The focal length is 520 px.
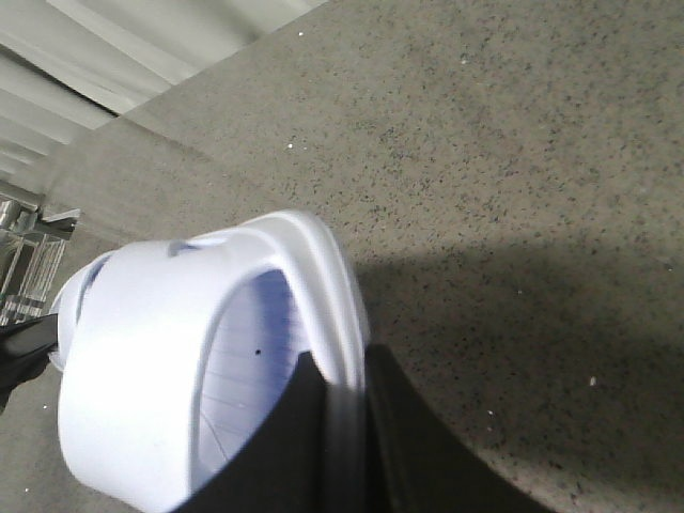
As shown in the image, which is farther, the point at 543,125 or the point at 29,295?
the point at 29,295

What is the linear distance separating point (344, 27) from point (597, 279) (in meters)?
0.36

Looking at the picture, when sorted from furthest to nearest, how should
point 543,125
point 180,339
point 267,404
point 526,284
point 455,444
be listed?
point 543,125, point 526,284, point 267,404, point 180,339, point 455,444

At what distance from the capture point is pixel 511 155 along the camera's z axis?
31.3cm

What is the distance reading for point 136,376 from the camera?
0.424 ft

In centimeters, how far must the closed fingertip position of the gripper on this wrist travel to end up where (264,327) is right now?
4.4

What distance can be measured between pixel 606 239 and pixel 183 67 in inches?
25.08

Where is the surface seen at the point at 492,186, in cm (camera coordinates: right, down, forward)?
(8.8, -3.5, 31.5)

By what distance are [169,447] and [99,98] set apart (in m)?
0.94

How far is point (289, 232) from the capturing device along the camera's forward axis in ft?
0.43

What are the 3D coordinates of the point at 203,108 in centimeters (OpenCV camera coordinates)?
(-18.6, -17.9, 68.5)

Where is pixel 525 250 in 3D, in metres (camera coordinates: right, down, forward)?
(0.096, 0.003, 0.283)

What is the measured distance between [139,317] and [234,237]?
1.26 inches

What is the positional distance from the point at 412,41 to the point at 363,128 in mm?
80

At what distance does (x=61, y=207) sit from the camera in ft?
3.25

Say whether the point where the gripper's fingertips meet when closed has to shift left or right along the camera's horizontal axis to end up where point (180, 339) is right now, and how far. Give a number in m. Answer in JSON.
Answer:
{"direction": "left", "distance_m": 0.041}

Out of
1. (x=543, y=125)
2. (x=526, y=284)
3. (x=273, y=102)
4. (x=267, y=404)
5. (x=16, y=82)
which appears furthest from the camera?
(x=16, y=82)

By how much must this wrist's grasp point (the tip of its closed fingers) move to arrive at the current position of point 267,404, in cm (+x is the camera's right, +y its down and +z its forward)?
(-2.4, 1.4, 3.5)

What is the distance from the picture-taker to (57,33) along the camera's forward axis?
71.9 cm

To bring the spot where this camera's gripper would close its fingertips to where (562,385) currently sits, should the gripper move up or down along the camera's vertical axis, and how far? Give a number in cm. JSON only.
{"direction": "down", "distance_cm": 3.3}

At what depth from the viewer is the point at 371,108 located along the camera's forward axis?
16.84 inches

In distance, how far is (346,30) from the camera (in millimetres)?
502

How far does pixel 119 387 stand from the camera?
0.13 metres

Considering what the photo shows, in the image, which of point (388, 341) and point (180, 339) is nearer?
point (180, 339)

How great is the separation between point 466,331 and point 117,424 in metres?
0.20

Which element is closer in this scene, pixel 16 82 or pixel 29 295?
pixel 16 82

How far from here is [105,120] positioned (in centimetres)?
98.6
